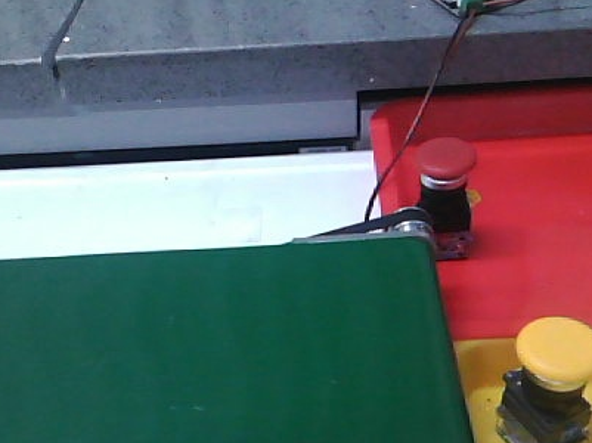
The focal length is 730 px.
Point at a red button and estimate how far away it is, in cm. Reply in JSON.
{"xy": [446, 158], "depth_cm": 43.3}
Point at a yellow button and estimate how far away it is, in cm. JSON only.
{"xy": [557, 349], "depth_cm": 32.5}
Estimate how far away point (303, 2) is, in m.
0.56
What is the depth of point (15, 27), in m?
0.57
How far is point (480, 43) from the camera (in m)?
0.51
